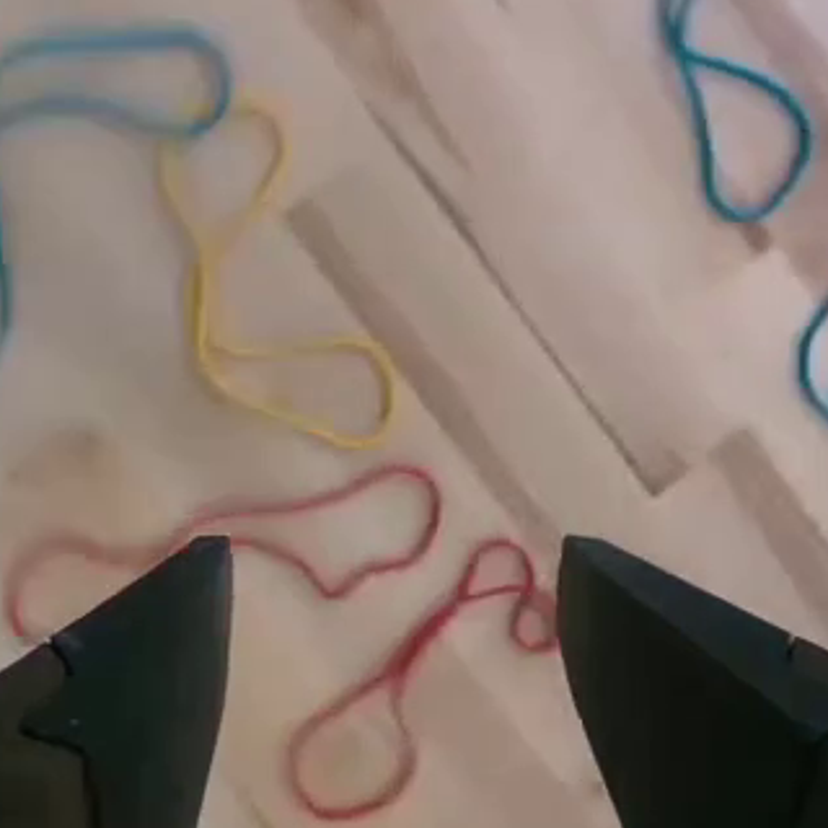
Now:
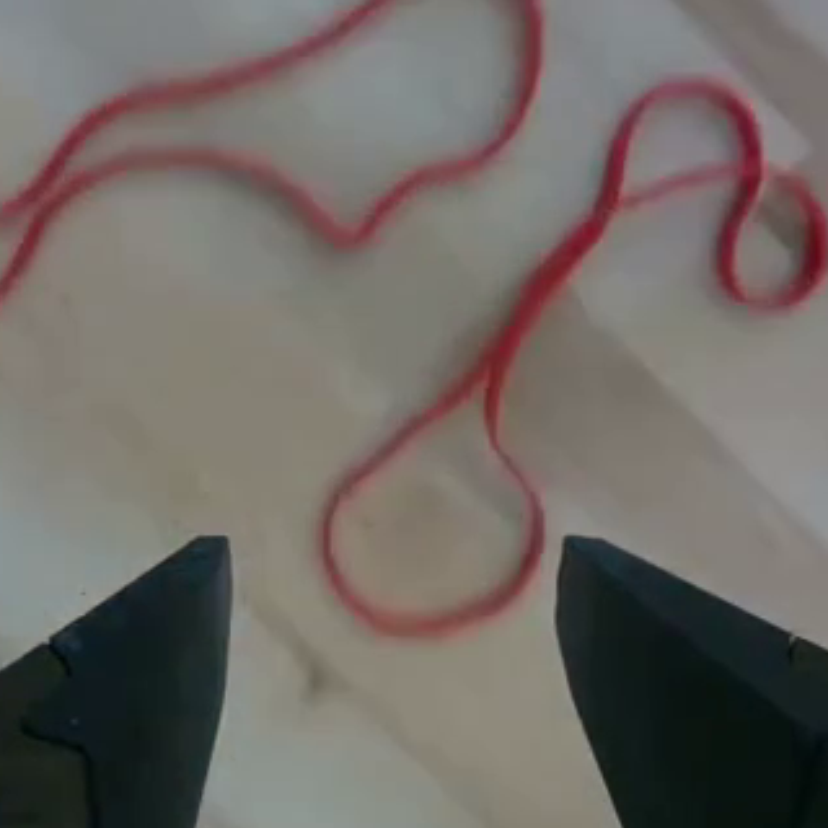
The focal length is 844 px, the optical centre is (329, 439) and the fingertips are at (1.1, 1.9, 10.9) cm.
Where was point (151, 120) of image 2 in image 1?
[238, 520]
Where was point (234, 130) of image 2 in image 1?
[282, 533]
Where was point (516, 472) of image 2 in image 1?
[403, 728]
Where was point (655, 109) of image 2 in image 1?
[489, 553]
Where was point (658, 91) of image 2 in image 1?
[490, 545]
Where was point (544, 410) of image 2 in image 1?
[423, 699]
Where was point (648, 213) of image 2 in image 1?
[481, 603]
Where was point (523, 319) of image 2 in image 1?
[417, 648]
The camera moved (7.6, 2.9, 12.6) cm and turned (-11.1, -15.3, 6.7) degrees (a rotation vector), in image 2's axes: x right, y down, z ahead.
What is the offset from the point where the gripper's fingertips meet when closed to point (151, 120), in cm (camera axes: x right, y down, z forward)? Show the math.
Same point in image 1: (238, 520)
Lens distortion: small
With the camera's turn undone = (238, 520) rotated by (11.1, 15.3, -6.7) degrees = (466, 352)
Shift in x = 466 - 151 = 315 px
Pixels from centre = 466 - 329 = 137 px
Depth = (focal length × move right - pixels from centre × move ahead) / shift = (844 × 7.6 - 137 × 12.6) / 315 = (6414.4 - 1726.2) / 315 = 4688.2 / 315 = 14.9 cm
Right of the camera = (x - centre x) × depth / focal length = (151 - 329) × 14.9 / 844 = -3.1 cm
Down from the camera = (y - centre y) × depth / focal length = (120 - 439) × 14.9 / 844 = -5.6 cm
Offset = (right, down, depth) - fingertips = (-3.1, -5.6, 14.9) - (1.1, 1.9, 10.9) = (-4.2, -7.5, 4.0) cm
Is that point where the fingertips would close? no
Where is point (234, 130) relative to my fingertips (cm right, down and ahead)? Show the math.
Same point in image 1: (282, 533)
Lens distortion: small
With the camera's turn undone = (282, 533) rotated by (11.1, 15.3, -6.7) degrees = (512, 360)
Shift in x = 512 - 234 = 278 px
Pixels from centre = 512 - 329 = 183 px
Depth = (focal length × move right - pixels from centre × move ahead) / shift = (844 × 7.6 - 183 × 12.6) / 278 = (6414.4 - 2305.8) / 278 = 4108.6 / 278 = 14.8 cm
Right of the camera = (x - centre x) × depth / focal length = (234 - 329) × 14.8 / 844 = -1.7 cm
Down from the camera = (y - centre y) × depth / focal length = (130 - 439) × 14.8 / 844 = -5.4 cm
Offset = (right, down, depth) - fingertips = (-1.7, -5.4, 14.8) - (1.1, 1.9, 10.9) = (-2.8, -7.3, 3.9) cm
Is that point where the fingertips would close? no
